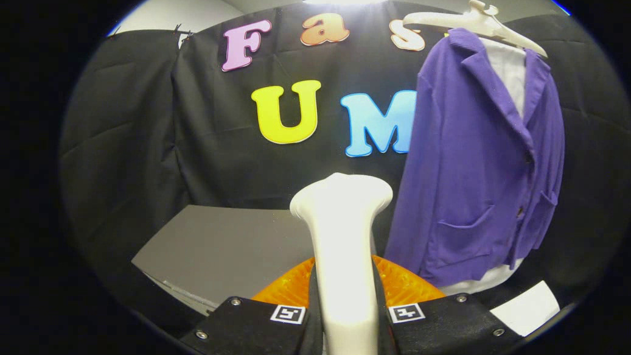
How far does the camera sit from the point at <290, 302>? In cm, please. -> 8.1 centimeters.
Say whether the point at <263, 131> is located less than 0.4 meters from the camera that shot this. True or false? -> False.
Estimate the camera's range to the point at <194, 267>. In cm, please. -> 29.5 centimeters.
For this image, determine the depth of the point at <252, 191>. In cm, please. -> 96.0 centimeters.
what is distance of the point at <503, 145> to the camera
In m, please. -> 0.221 meters.
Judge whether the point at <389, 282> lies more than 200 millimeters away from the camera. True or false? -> False.
